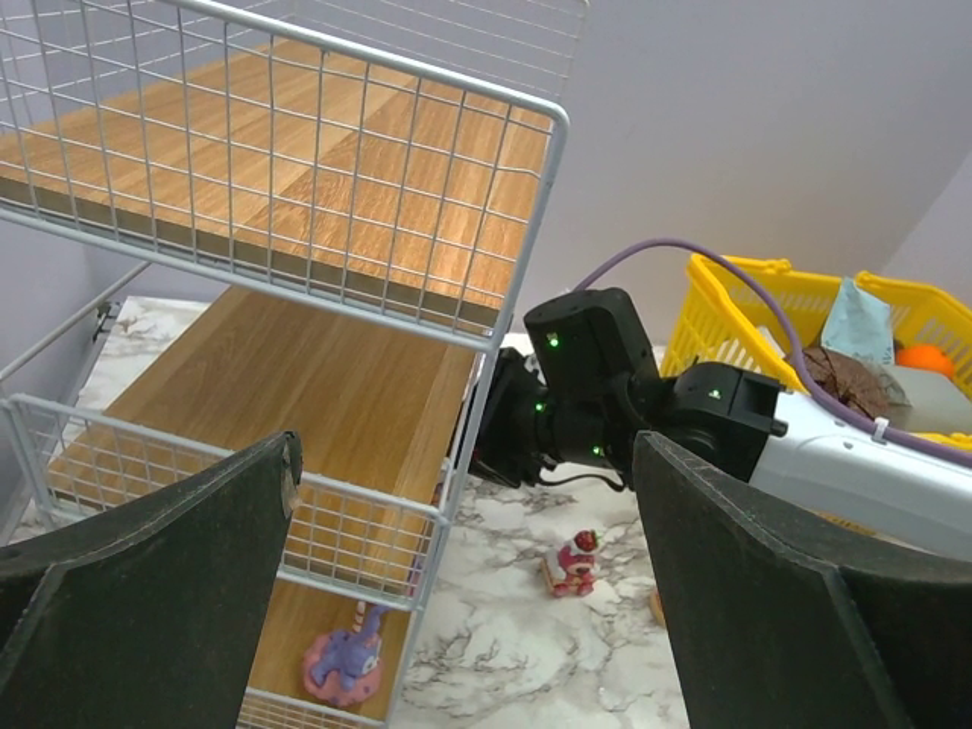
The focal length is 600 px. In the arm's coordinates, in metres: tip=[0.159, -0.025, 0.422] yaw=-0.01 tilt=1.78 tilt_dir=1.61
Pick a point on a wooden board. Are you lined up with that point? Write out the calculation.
Wooden board: at (119, 152)
Where the gripper would land if lowered vertically: (464, 446)
Error right in the picture ≈ -0.135 m
Error up in the picture ≈ 0.116 m
Picture right, in the arm's axes = (cos(yaw), sin(yaw)) = (cos(-0.01), sin(-0.01)) = (1.000, -0.010)
Picture up, in the arm's axes = (-sin(yaw), cos(yaw)) = (0.010, 1.000)
Move = error right × picture right + error up × picture up = -0.135 × (1.000, -0.010) + 0.116 × (0.010, 1.000) = (-0.134, 0.117) m
Target = tip + move = (0.159, -0.025) + (-0.134, 0.117) = (0.025, 0.092) m
Length of the move = √((-0.134)² + 0.117²) = 0.178 m
Lined up (within 0.02 m)? 0.178 ≥ 0.02, so no
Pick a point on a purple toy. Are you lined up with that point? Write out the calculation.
Purple toy: at (342, 661)
Where the gripper would land if lowered vertically: (464, 446)
Error right in the picture ≈ -0.021 m
Error up in the picture ≈ 0.113 m, after correcting for the viewing angle (in raw pixels, the point is below the landing spot)
Picture right, in the arm's axes = (cos(yaw), sin(yaw)) = (cos(-0.01), sin(-0.01)) = (1.000, -0.010)
Picture up, in the arm's axes = (-sin(yaw), cos(yaw)) = (0.010, 1.000)
Move = error right × picture right + error up × picture up = -0.021 × (1.000, -0.010) + 0.113 × (0.010, 1.000) = (-0.020, 0.113) m
Target = tip + move = (0.159, -0.025) + (-0.020, 0.113) = (0.139, 0.088) m
Length of the move = √((-0.020)² + 0.113²) = 0.115 m
Lined up (within 0.02 m)? 0.115 ≥ 0.02, so no
